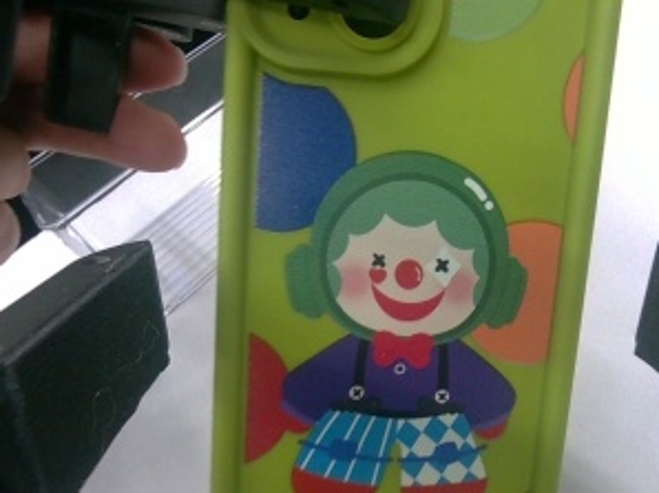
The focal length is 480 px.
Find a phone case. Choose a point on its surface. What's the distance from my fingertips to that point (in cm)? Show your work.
Where the fingertips would meet: at (404, 293), depth ≈ 11.2 cm
Phone case: at (414, 133), depth ≈ 8.1 cm
Ahead = object depth − fingertip depth = 8.1 − 11.2 = -3.1 cm
Right of the fingertips ≈ -0.1 cm
Down from the fingertips ≈ -2.9 cm
Total distance = √(ahead² + right² + down²) = √((-3.1)² + (-0.1)² + (-2.9)²) = 4.2 cm
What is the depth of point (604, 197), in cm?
20.4
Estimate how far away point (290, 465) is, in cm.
10.0
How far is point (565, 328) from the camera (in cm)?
8.4
